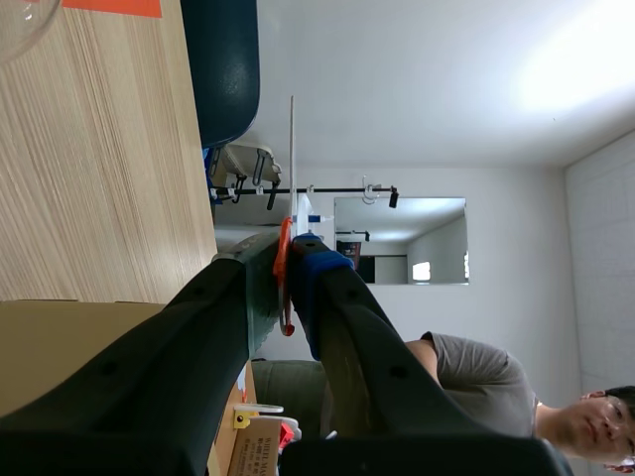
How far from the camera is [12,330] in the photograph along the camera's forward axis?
0.604 feet

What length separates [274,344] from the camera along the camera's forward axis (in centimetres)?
245.4

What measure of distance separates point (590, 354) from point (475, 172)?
132.7 centimetres

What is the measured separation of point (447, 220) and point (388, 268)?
21.57 inches

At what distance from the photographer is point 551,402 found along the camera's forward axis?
2.405 meters

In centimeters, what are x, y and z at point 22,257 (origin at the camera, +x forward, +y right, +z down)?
(22.3, -17.6, 1.3)

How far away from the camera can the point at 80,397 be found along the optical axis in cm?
5.5

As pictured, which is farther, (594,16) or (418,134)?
(418,134)

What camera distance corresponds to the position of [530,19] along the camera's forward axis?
126.6cm

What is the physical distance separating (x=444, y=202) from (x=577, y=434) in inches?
76.40

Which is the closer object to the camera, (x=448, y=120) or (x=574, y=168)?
(x=448, y=120)

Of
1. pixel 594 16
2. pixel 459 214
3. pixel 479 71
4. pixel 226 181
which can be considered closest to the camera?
pixel 594 16

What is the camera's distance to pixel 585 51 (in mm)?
1408

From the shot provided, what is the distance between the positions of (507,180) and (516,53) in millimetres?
1316

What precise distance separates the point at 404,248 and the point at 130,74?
2710 mm

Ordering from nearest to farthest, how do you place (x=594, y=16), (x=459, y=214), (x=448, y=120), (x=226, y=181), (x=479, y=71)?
(x=594, y=16)
(x=479, y=71)
(x=448, y=120)
(x=226, y=181)
(x=459, y=214)

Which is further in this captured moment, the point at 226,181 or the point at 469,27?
the point at 226,181

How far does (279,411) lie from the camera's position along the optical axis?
69.7 centimetres

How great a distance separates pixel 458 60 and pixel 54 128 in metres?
1.544

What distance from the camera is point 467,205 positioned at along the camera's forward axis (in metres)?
2.596

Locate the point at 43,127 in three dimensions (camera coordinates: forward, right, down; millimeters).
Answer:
(238, -175, -67)

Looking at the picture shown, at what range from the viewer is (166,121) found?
415 millimetres

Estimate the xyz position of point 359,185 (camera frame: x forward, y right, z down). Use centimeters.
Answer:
(266.6, 24.7, -34.1)
